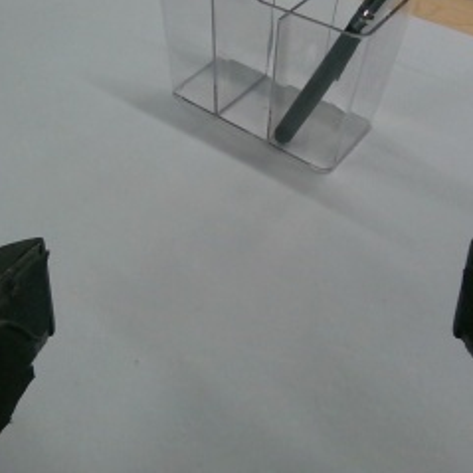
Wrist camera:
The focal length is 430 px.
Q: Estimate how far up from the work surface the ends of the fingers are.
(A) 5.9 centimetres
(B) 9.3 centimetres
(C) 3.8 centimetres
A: (B)
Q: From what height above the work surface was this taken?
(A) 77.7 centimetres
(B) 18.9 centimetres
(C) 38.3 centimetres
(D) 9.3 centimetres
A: (B)
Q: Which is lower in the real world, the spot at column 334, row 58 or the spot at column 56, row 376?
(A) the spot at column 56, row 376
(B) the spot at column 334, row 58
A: (A)
